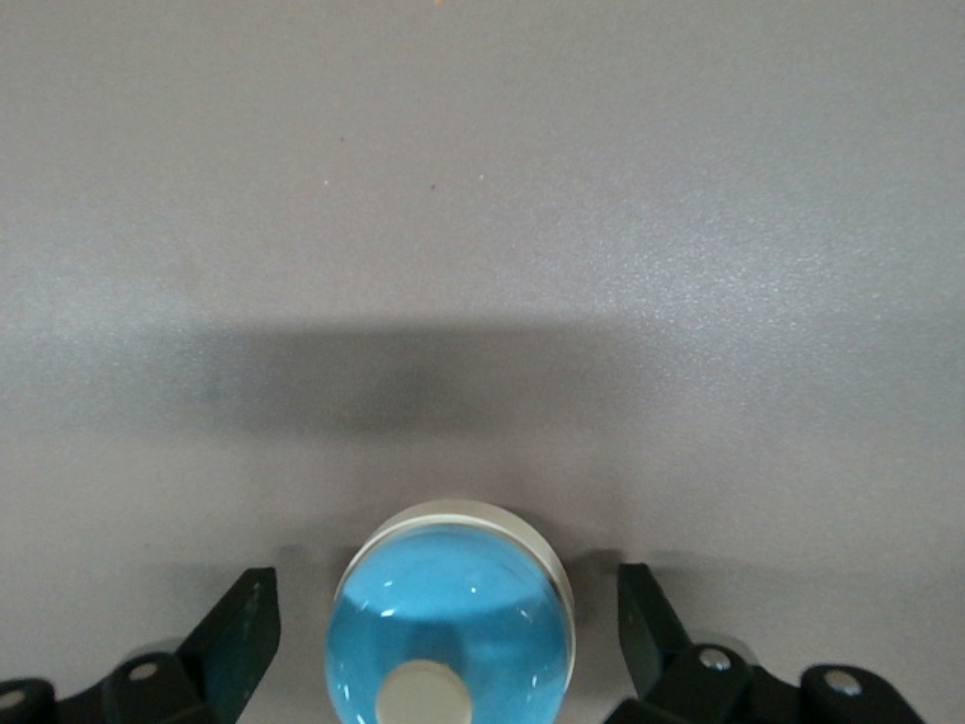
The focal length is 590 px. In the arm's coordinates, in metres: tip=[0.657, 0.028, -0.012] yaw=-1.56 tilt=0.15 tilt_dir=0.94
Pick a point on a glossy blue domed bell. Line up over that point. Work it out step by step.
Glossy blue domed bell: at (451, 622)
Going straight down, the gripper lands at: (447, 576)
Error right in the image ≈ 0.008 m
Error up in the image ≈ 0.007 m, ignoring height (the point only appears below the landing spot because of the viewpoint)
Image right, in the arm's axes = (cos(yaw), sin(yaw)) = (cos(-1.56), sin(-1.56)) = (0.011, -1.000)
Image up, in the arm's axes = (-sin(yaw), cos(yaw)) = (1.000, 0.011)
Move = error right × image right + error up × image up = 0.008 × (0.011, -1.000) + 0.007 × (1.000, 0.011) = (0.007, -0.008) m
New position = tip + move = (0.657, 0.028) + (0.007, -0.008) = (0.664, 0.020) m
Distance to move = √(0.007² + (-0.008)²) = 0.011 m
Lined up already (within 0.02 m)? 0.011 < 0.02, so yes
